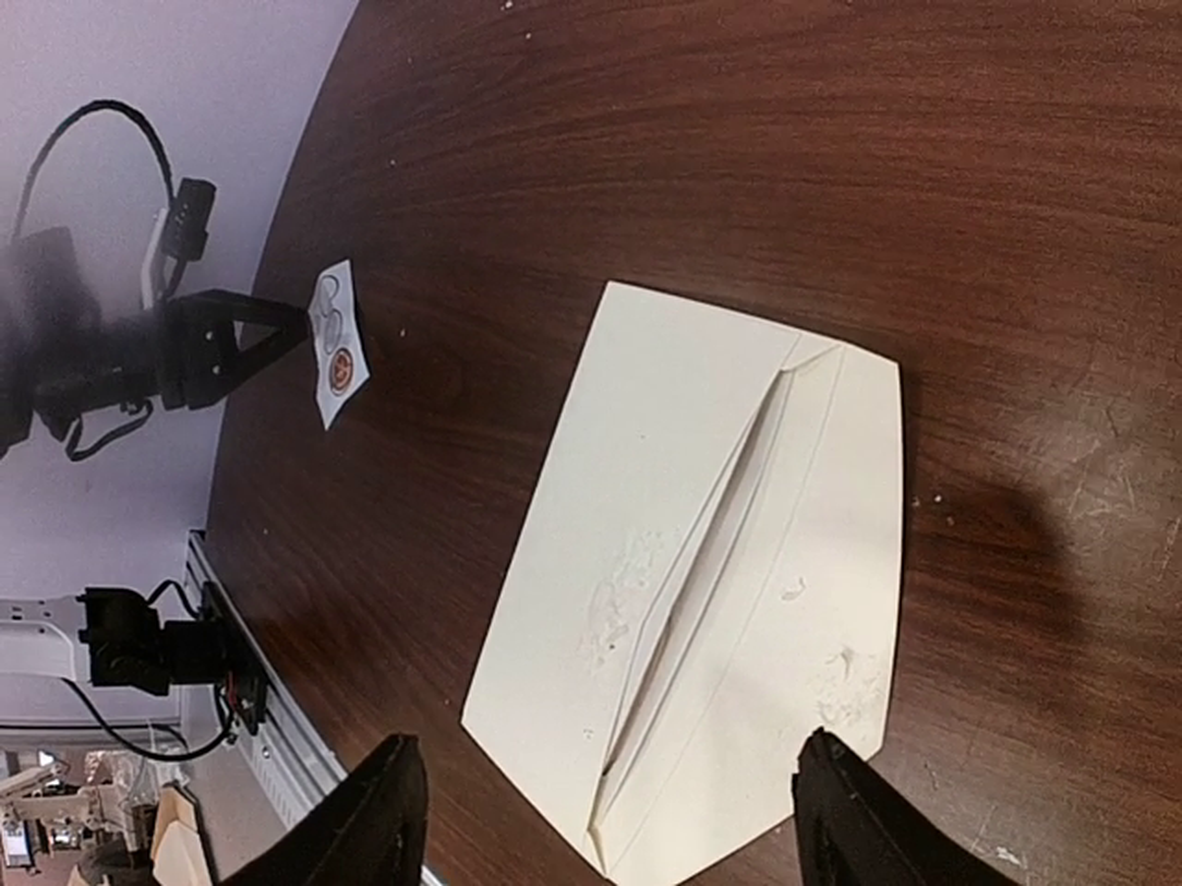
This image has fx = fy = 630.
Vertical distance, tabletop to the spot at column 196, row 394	10.3 centimeters.
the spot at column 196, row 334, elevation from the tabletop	11.2 centimeters.
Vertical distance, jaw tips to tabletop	11.1 centimeters.
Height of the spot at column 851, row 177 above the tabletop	0.0 centimeters.
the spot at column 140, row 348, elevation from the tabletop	13.9 centimeters.
